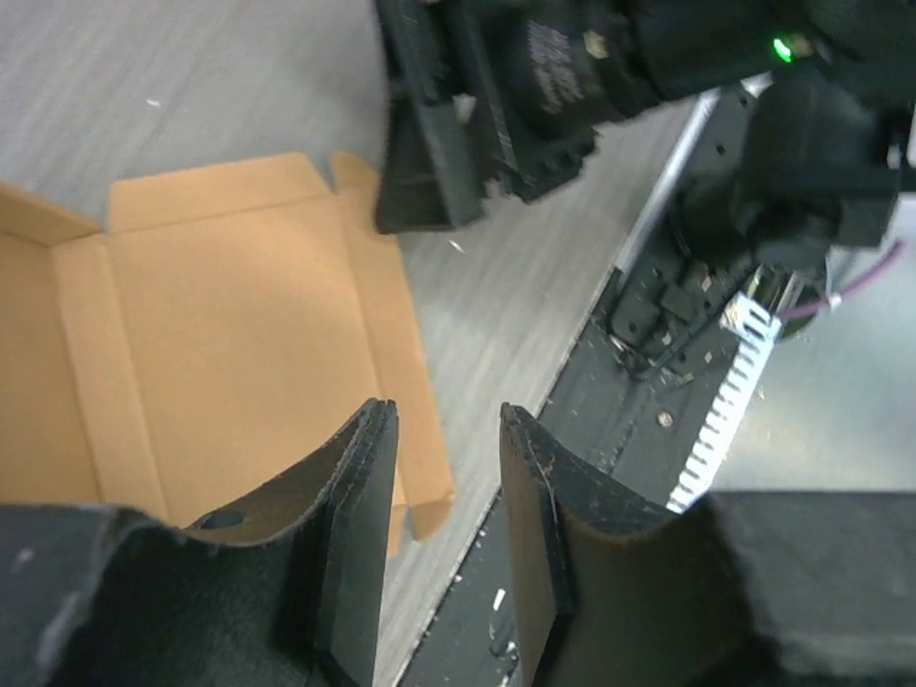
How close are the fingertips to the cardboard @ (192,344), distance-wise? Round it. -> Looks like 23 centimetres.
